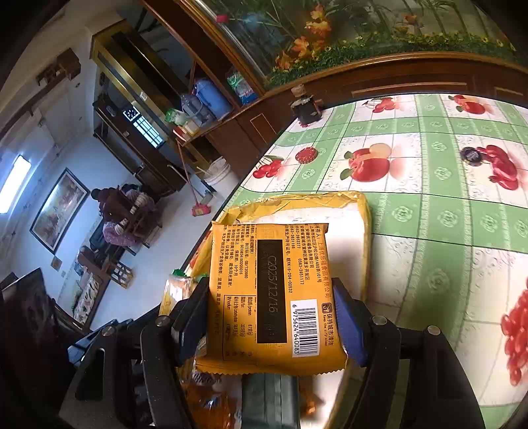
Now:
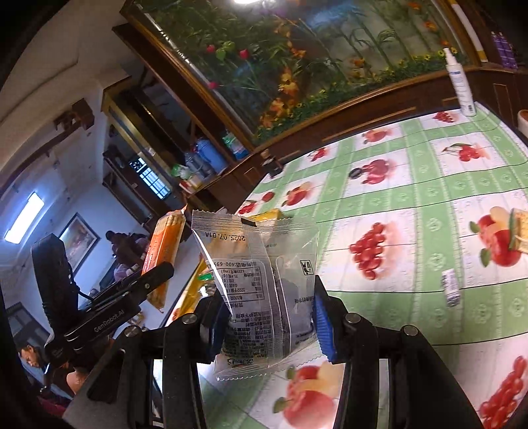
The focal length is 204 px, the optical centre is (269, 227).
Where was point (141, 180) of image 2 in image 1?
[134, 128]
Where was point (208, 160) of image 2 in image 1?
[208, 104]
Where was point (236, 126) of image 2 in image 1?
[246, 66]
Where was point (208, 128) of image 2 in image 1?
[212, 69]
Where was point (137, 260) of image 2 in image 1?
[127, 214]
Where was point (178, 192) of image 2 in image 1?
[172, 140]
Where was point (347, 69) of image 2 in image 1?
[393, 22]
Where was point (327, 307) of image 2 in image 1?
on the gripper
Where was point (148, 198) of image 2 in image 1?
[140, 147]
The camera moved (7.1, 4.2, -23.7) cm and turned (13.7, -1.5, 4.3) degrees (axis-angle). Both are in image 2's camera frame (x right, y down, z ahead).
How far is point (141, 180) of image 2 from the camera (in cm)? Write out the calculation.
Same point in image 1: (134, 128)
Lens distortion: too large to triangulate
Estimated depth ≈ 324.8 cm
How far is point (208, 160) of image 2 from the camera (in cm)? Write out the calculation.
Same point in image 1: (208, 104)
Lens distortion: too large to triangulate
Estimated depth ≈ 172.1 cm
